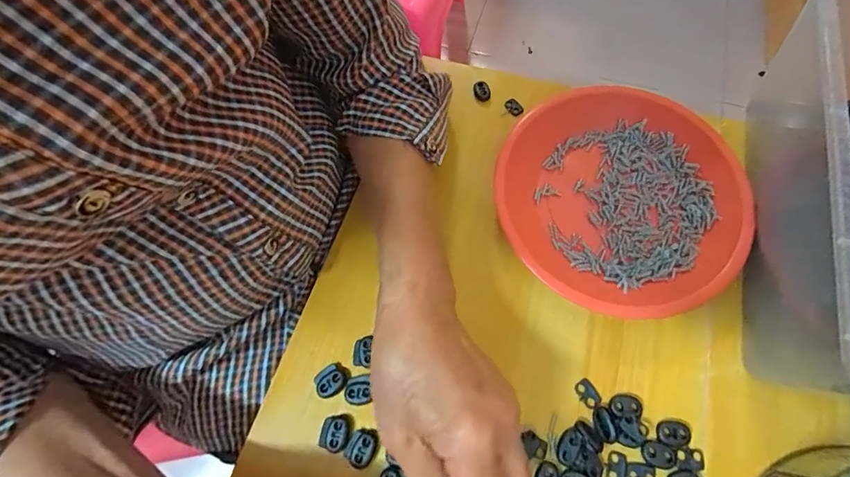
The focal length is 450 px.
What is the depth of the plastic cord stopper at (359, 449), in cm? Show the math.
Opposite edges: (361, 428), (361, 470)
Physical span ≈ 2.8 cm
Span in pixels = 470 - 428 = 42 px
Depth = focal length * physical span / span in pixels = 450 * 2.8 / 42 = 30.0 cm
